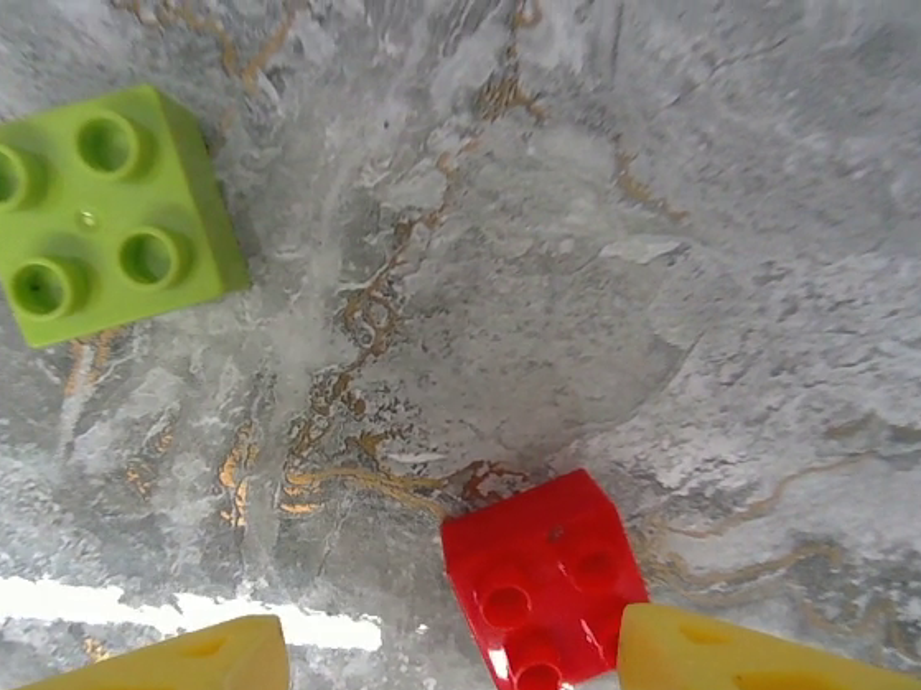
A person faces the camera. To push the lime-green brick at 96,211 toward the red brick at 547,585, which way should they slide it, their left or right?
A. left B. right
A. left
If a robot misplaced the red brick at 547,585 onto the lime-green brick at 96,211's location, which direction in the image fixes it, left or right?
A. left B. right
B. right
